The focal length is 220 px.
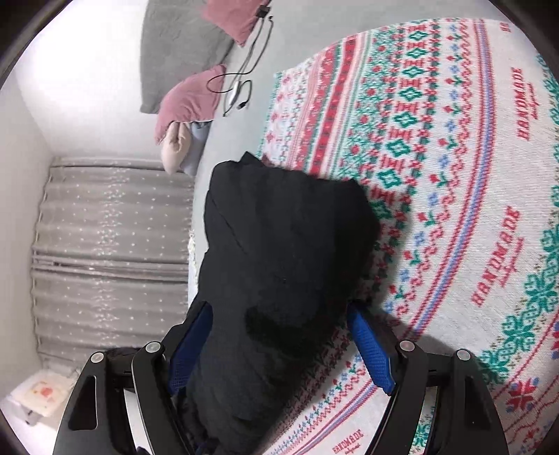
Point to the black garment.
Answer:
(280,252)

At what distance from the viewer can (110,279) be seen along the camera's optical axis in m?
1.707

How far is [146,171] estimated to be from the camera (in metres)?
2.077

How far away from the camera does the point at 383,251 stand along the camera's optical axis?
103 millimetres

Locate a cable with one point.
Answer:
(235, 90)

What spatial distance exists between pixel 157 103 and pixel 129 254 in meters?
1.516

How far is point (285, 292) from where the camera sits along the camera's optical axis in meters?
0.117

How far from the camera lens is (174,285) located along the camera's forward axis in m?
2.043

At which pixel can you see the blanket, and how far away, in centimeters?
[454, 175], 6.7 centimeters

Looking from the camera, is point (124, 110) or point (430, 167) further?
point (124, 110)

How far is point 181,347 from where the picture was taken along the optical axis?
75 mm

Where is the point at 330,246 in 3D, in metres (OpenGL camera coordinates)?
(0.023, 0.000, -0.101)

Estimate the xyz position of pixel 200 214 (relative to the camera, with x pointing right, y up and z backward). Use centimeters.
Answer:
(-35.3, 13.6, -89.4)

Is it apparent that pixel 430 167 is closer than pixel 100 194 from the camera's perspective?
Yes

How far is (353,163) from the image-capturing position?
125mm

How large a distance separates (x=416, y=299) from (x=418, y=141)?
0.253 feet

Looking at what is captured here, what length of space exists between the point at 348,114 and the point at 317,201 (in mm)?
80

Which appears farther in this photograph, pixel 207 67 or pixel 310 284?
pixel 207 67

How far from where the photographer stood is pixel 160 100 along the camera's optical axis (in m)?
1.281

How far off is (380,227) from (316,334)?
2.70 inches
